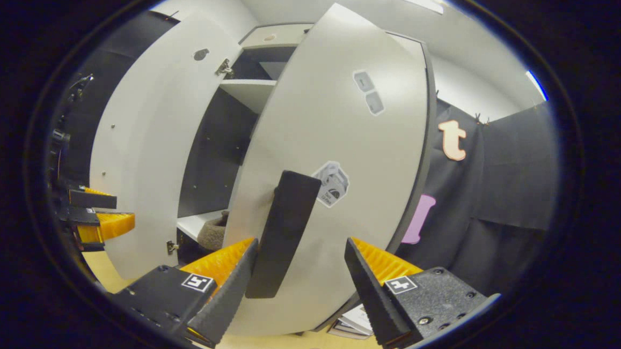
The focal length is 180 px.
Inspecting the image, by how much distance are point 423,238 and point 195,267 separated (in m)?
0.983

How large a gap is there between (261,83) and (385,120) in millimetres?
289

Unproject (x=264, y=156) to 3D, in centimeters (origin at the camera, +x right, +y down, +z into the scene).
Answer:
(-5.2, -2.4, 19.1)

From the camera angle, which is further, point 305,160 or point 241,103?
point 241,103

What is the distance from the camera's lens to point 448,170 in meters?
0.687

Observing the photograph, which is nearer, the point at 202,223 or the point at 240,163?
the point at 202,223

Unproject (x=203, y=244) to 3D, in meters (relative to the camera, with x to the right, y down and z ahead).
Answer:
(-0.222, 0.168, 0.281)

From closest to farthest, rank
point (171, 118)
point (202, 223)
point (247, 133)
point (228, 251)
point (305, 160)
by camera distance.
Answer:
point (228, 251), point (305, 160), point (171, 118), point (202, 223), point (247, 133)

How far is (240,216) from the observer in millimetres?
186

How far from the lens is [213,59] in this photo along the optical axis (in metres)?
0.287

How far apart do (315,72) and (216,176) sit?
474mm

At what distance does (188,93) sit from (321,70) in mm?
307

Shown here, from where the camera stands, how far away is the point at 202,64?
26.4 centimetres

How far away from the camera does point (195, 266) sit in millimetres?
79

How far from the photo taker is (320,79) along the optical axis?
0.202m

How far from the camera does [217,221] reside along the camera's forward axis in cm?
34.7

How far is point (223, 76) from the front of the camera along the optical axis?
1.166ft

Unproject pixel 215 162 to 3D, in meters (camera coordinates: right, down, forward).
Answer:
(-0.299, -0.043, 0.483)

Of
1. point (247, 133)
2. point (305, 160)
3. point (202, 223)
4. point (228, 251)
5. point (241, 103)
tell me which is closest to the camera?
point (228, 251)

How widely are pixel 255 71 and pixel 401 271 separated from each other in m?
0.673

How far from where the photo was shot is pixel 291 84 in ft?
0.636

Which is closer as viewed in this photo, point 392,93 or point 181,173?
point 392,93

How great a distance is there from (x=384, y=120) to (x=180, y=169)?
0.456 m
